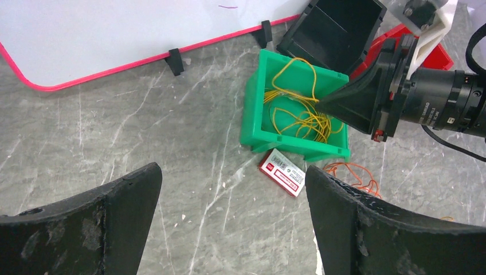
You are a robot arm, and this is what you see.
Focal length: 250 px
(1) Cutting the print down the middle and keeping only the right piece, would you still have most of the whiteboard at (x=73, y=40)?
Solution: No
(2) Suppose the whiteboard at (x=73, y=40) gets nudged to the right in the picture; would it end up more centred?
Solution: Yes
